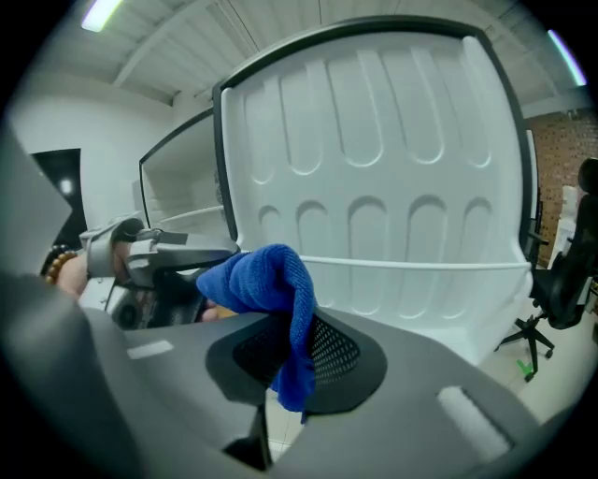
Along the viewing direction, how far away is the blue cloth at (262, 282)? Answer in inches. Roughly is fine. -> roughly 3 inches
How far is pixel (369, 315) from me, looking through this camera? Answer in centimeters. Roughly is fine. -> roughly 16 centimeters
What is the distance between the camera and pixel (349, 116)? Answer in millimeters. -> roughly 110 millimeters
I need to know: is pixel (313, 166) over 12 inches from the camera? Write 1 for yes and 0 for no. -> 0
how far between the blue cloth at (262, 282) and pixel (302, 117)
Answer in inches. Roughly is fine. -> roughly 7 inches
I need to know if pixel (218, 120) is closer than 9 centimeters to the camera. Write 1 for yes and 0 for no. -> 0
